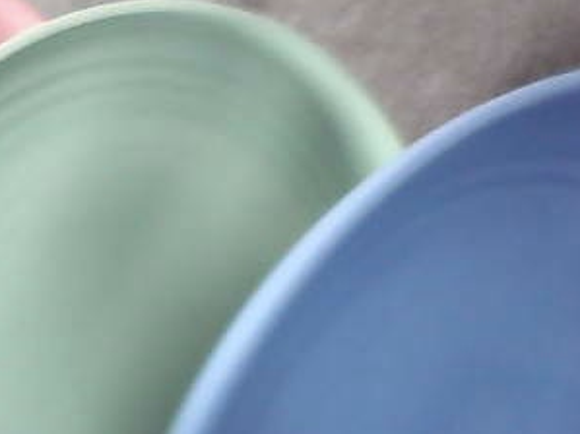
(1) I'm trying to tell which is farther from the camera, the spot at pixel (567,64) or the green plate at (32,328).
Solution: the spot at pixel (567,64)
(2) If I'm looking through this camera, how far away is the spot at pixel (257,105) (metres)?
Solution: roughly 0.266 metres
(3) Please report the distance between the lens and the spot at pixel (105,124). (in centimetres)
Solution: roughly 24.0 centimetres
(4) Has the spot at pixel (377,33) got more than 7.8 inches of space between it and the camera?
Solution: yes
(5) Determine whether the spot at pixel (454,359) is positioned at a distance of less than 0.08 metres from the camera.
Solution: no
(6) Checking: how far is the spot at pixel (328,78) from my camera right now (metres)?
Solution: roughly 0.267 metres
